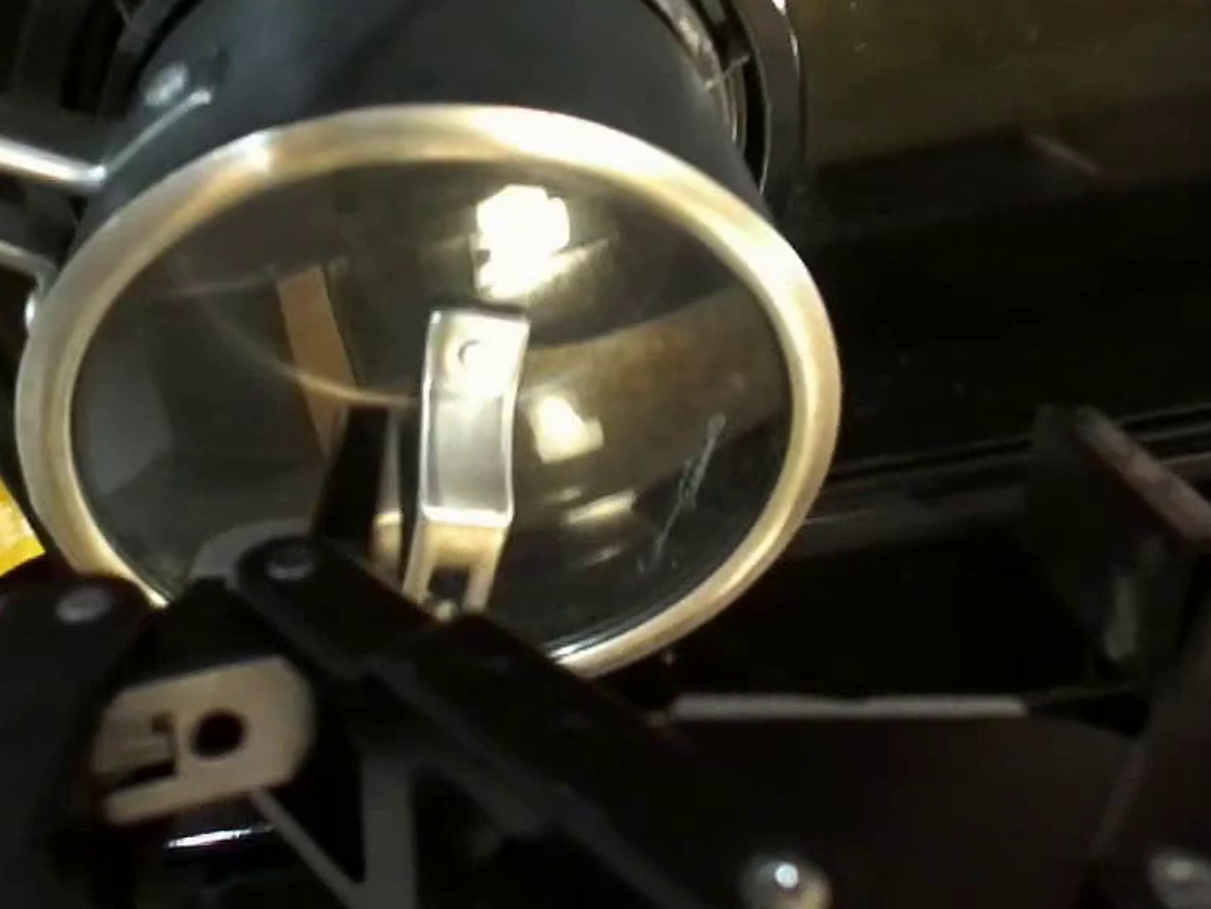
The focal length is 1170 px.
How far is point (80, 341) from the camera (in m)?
0.23
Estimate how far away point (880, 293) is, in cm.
40.3
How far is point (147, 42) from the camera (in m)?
0.30
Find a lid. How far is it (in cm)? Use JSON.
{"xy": [468, 306], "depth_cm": 22.3}
